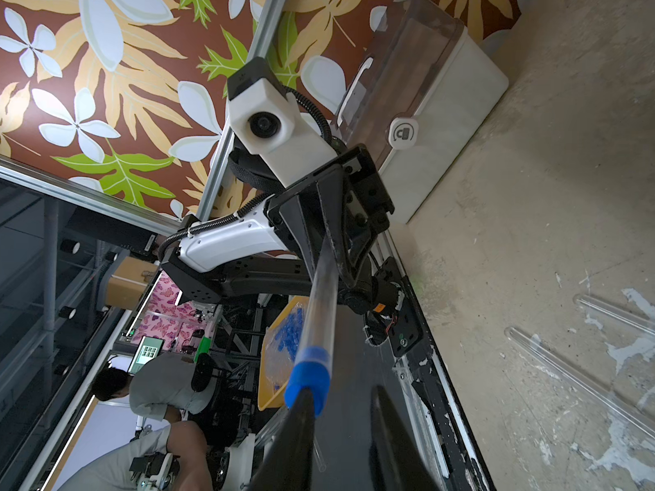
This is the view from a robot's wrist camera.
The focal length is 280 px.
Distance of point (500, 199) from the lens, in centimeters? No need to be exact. 41 cm
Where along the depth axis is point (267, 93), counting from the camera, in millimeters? 167 mm
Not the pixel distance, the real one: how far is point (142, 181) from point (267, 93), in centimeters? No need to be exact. 65 cm
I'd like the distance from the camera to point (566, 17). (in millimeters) 406 mm
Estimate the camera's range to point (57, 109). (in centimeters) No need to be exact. 57 cm
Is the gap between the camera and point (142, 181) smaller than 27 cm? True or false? False
